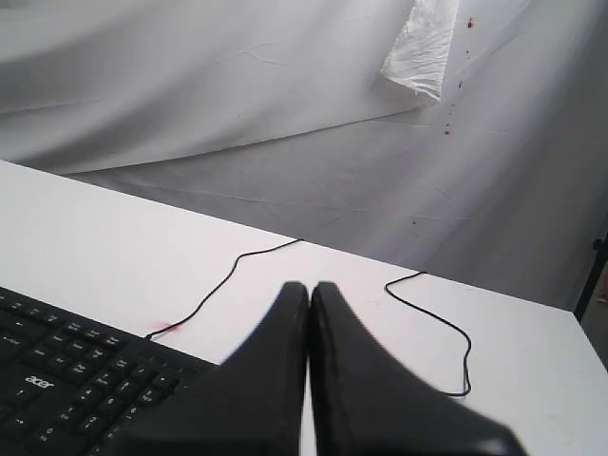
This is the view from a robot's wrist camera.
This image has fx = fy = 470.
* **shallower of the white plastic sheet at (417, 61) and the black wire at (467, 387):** black wire
